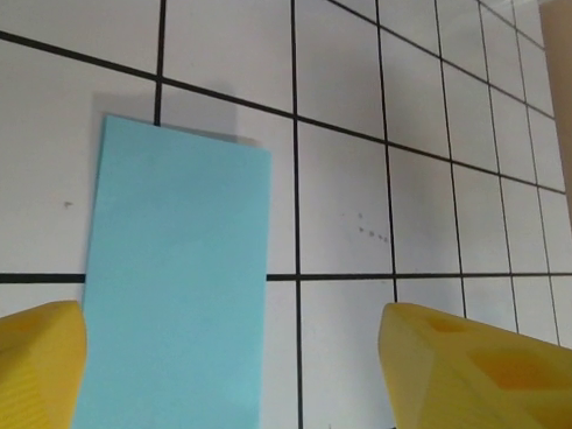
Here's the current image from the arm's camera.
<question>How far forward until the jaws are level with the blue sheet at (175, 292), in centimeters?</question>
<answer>Around 10.3 cm</answer>
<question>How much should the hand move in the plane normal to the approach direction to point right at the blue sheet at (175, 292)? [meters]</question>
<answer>Left: 0.026 m and down: 0.086 m</answer>
